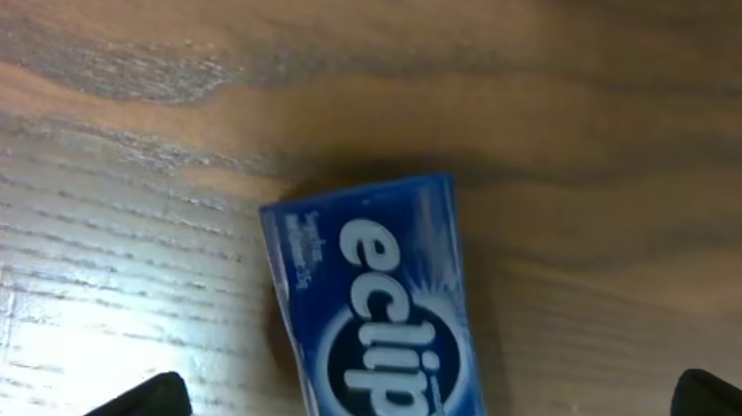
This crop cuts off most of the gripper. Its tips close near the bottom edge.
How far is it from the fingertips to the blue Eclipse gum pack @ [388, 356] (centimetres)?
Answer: 1.5 centimetres
